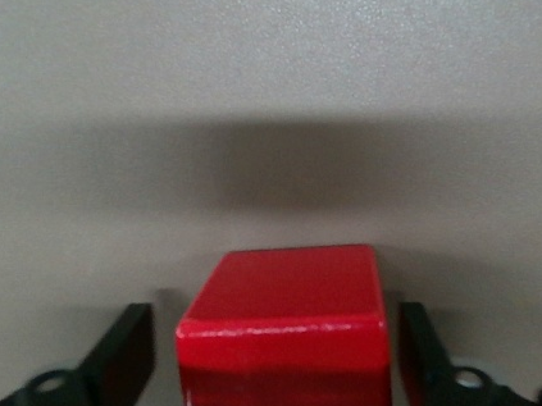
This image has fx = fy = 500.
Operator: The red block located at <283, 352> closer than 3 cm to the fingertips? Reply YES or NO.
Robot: NO
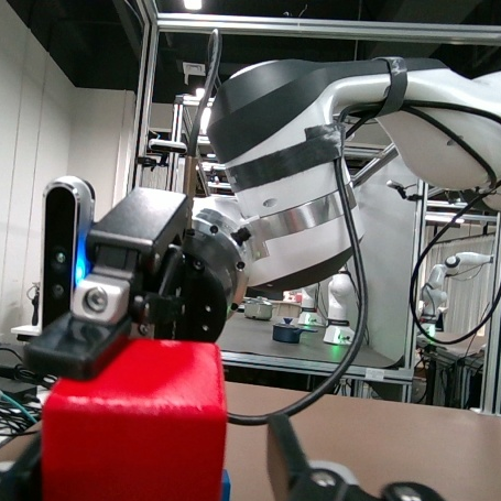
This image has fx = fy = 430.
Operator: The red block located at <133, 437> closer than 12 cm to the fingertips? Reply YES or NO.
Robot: YES
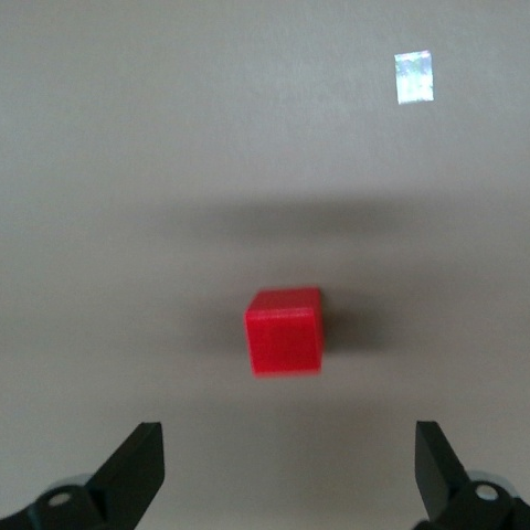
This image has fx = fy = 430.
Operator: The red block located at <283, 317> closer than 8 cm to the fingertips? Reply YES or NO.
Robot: NO
